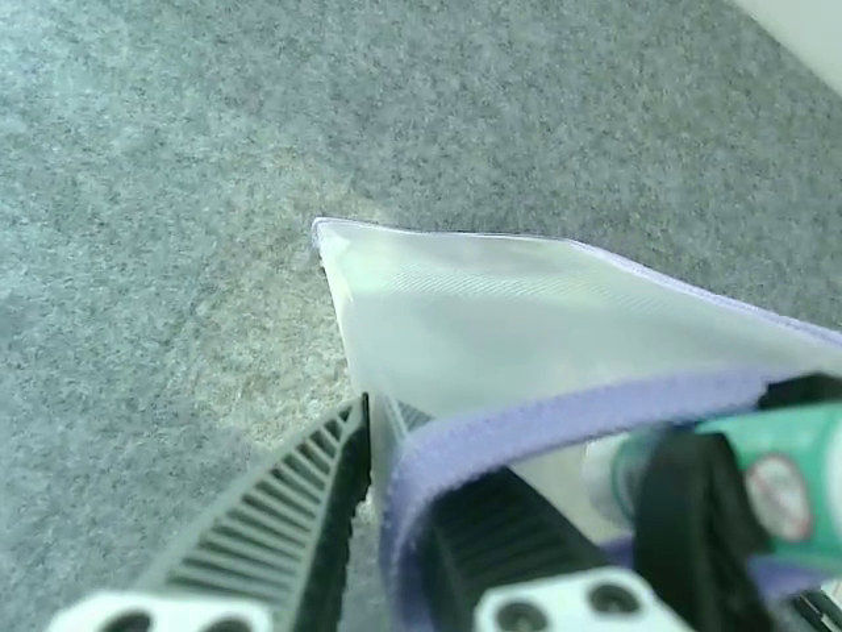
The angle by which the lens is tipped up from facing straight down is 18 degrees.
